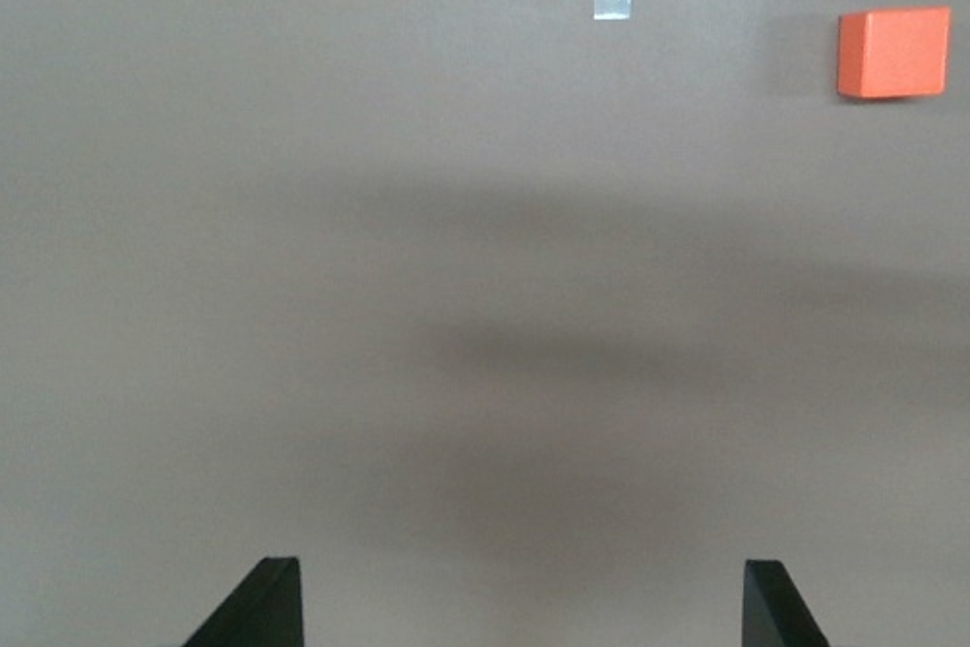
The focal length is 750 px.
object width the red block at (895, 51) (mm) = 62
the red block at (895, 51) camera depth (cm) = 44
